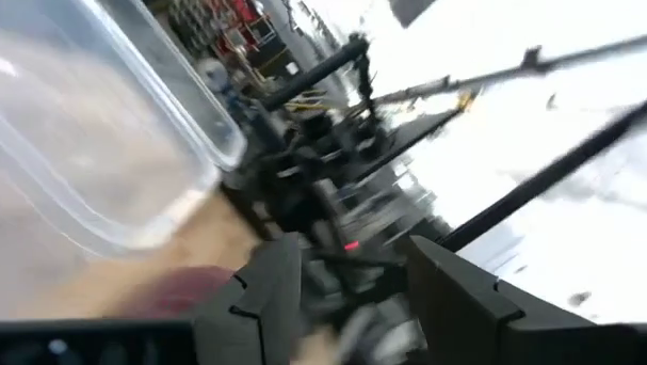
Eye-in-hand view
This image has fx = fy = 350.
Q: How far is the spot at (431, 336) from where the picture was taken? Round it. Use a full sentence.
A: Relative to the camera, the spot at (431, 336) sits at a depth of 9 cm.
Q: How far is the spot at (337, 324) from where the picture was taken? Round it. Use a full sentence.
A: Relative to the camera, the spot at (337, 324) sits at a depth of 73 cm.
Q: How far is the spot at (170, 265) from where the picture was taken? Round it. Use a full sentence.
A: Relative to the camera, the spot at (170, 265) sits at a depth of 42 cm.
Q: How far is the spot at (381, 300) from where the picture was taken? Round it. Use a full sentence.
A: Relative to the camera, the spot at (381, 300) sits at a depth of 74 cm.
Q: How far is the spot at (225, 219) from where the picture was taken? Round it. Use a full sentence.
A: Relative to the camera, the spot at (225, 219) sits at a depth of 64 cm.
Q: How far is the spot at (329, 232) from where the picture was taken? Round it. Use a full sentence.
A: Relative to the camera, the spot at (329, 232) sits at a depth of 103 cm.
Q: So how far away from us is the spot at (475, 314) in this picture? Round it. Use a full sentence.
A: Measured from the camera, the spot at (475, 314) is 7 cm away.
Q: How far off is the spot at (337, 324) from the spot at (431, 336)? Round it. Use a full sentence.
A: The actual distance between the spot at (431, 336) and the spot at (337, 324) is close to 69 cm.
